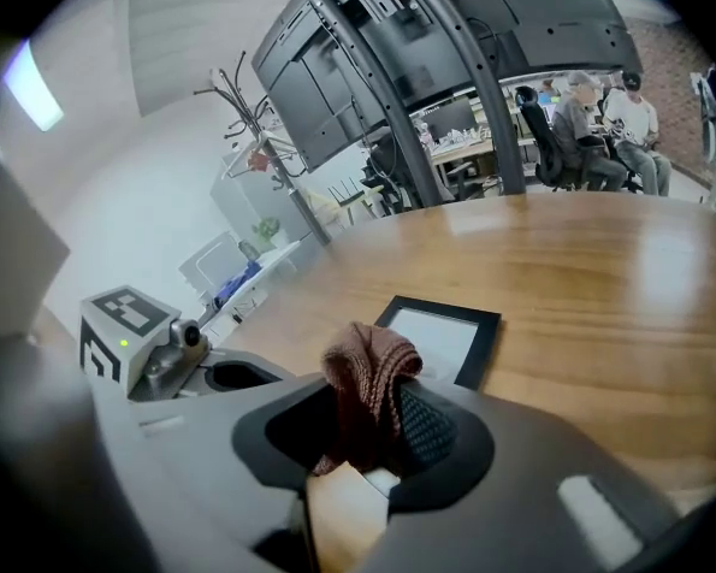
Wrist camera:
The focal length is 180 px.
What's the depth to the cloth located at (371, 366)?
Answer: 9.1 centimetres
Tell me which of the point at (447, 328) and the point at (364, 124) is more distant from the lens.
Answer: the point at (364, 124)
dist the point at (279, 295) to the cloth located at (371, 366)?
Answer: 42.1 centimetres
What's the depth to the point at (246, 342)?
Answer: 34.6 centimetres
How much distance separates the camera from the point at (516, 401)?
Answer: 8.3 centimetres
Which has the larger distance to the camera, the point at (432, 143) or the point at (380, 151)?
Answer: the point at (432, 143)
